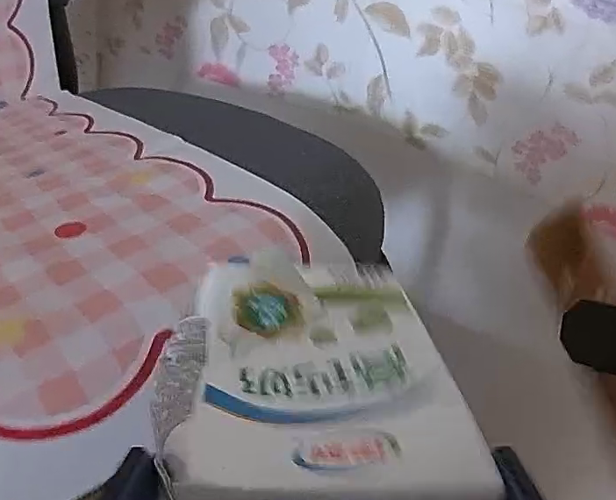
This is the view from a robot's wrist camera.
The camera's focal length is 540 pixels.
Depth of the spot at pixel (98, 158) from the viewer?
[a] 583 mm
[b] 161 mm
[c] 306 mm
[d] 1110 mm
[c] 306 mm
distance from camera to the spot at pixel (201, 453)?
[a] 14 mm
[b] 99 mm
[c] 52 mm
[d] 27 mm
[b] 99 mm
Is the camera more than 300 mm away from the spot at pixel (82, 43)?
[a] Yes
[b] No
[a] Yes
What is the distance between the camera and the spot at pixel (45, 7)?
[a] 203 mm
[b] 843 mm
[c] 413 mm
[d] 99 mm
[c] 413 mm
The spot at pixel (611, 350) or the spot at pixel (549, 467): which one is nearer the camera?
[a] the spot at pixel (549, 467)
[b] the spot at pixel (611, 350)
[b] the spot at pixel (611, 350)
Is the separation between the spot at pixel (538, 332) and the camera under 300 mm?
[a] Yes
[b] No
[b] No
